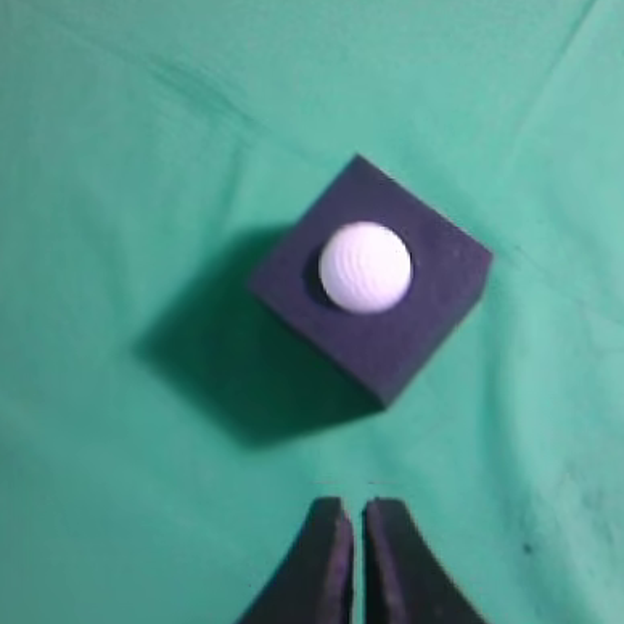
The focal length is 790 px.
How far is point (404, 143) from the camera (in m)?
0.46
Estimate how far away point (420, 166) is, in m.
0.45
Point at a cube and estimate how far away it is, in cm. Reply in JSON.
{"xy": [433, 299], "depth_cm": 35.2}
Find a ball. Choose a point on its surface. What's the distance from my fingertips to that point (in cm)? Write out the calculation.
Where the fingertips would meet: pixel (349, 491), depth ≈ 12.1 cm
Ball: pixel (365, 266), depth ≈ 34.3 cm
Forward = object depth − fingertip depth = 34.3 − 12.1 = 22.2 cm
Right of the fingertips ≈ 0.5 cm
Down from the fingertips ≈ -5.2 cm
Total distance = √(forward² + right² + down²) = √(22.2² + 0.5² + (-5.2)²) = 22.8 cm
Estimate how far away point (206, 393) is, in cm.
43.8
